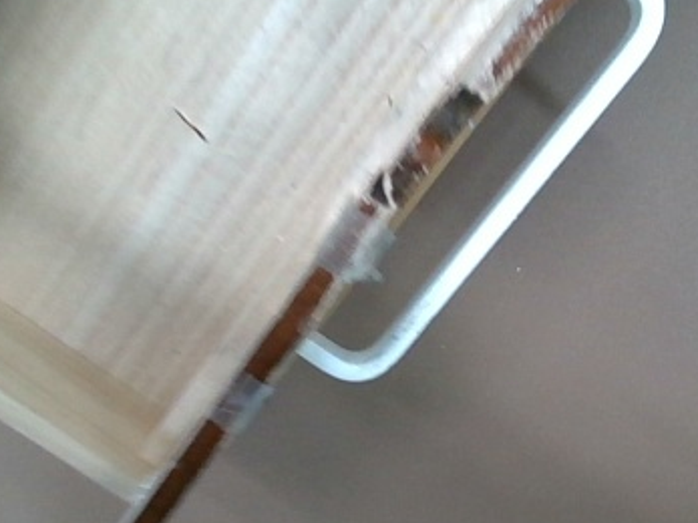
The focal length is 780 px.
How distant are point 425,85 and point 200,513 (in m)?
0.320

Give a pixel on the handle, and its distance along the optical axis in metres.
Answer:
(507, 208), 0.265 metres

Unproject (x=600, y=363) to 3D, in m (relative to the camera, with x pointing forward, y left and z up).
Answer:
(0.419, -0.137, -0.056)

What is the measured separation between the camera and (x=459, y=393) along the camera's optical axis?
43.0 cm

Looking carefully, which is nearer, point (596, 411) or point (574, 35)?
point (574, 35)

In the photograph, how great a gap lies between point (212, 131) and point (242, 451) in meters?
0.225

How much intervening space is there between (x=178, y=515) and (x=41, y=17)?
299mm

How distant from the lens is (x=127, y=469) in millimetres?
275

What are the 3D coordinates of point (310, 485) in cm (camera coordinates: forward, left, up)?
(45.1, 2.3, -13.2)

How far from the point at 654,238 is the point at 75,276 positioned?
28.2 centimetres

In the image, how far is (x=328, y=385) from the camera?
0.437m

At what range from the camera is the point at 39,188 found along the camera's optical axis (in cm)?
30.3

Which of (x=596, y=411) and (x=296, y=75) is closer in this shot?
(x=296, y=75)

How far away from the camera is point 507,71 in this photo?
0.711 ft

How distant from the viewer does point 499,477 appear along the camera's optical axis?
1.439 feet

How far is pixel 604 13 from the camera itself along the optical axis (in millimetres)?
382

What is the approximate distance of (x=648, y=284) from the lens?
1.335ft

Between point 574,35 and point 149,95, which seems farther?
point 574,35
